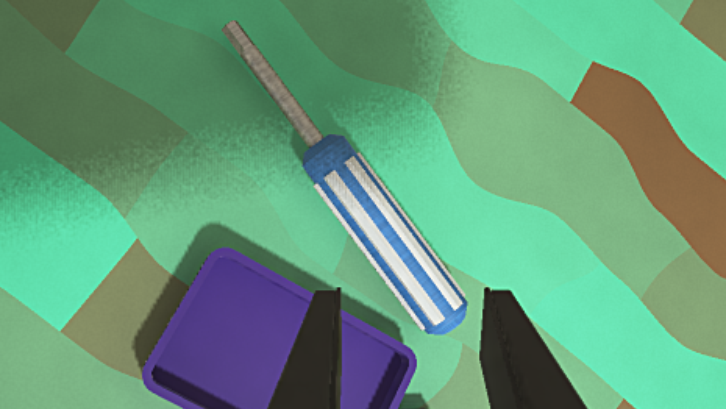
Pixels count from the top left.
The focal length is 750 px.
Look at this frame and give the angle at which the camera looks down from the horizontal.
73 deg
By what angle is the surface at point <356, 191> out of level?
7 deg
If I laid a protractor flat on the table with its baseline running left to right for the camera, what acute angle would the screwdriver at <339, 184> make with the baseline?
52 deg
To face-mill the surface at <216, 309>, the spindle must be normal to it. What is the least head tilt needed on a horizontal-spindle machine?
90 deg
